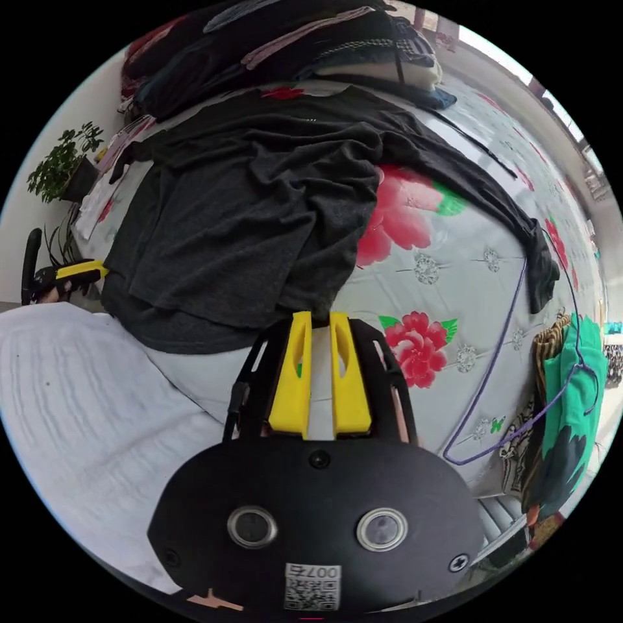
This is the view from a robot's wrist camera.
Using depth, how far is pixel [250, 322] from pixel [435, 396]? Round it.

20 cm

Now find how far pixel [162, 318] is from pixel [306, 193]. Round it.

22 cm

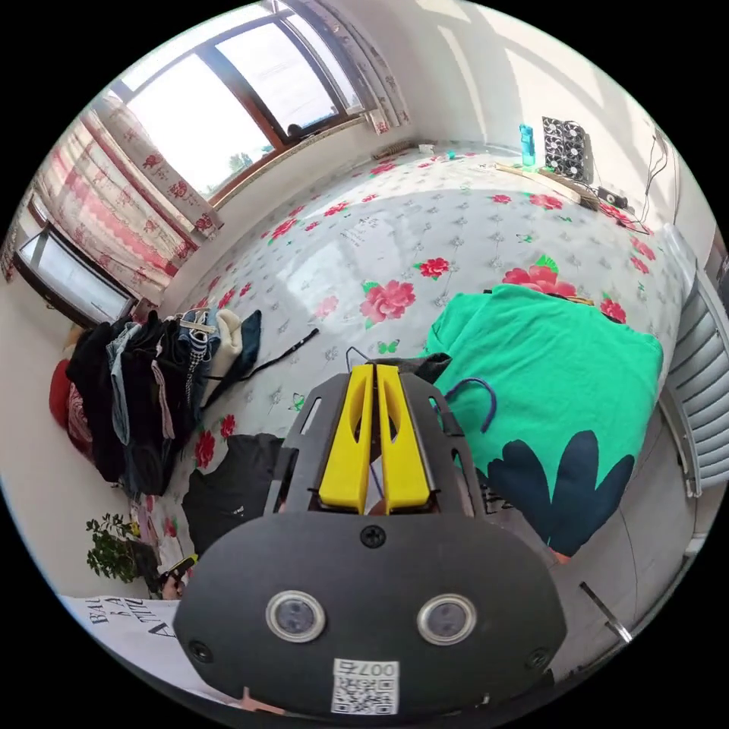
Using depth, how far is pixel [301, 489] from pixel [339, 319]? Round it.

51 cm

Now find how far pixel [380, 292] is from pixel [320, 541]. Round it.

54 cm

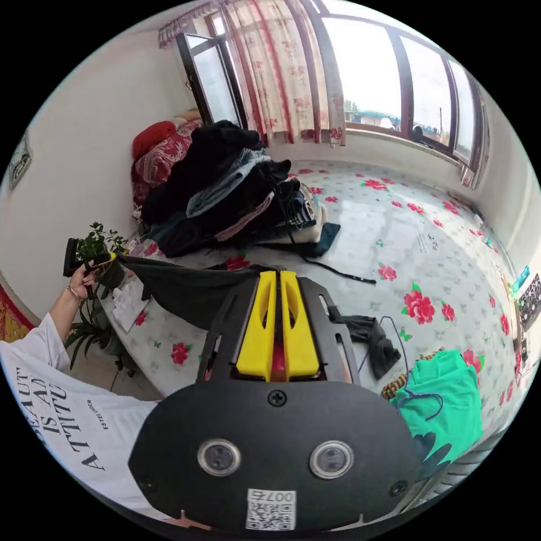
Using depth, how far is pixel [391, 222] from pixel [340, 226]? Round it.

32 cm

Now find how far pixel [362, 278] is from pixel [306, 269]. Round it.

21 cm

